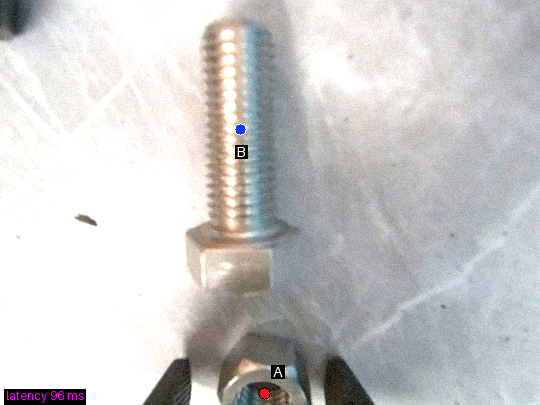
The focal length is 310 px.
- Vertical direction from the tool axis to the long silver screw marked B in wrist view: up
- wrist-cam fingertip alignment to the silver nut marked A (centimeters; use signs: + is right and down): [+0.3, +0.3]
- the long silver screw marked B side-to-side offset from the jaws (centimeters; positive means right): -0.2
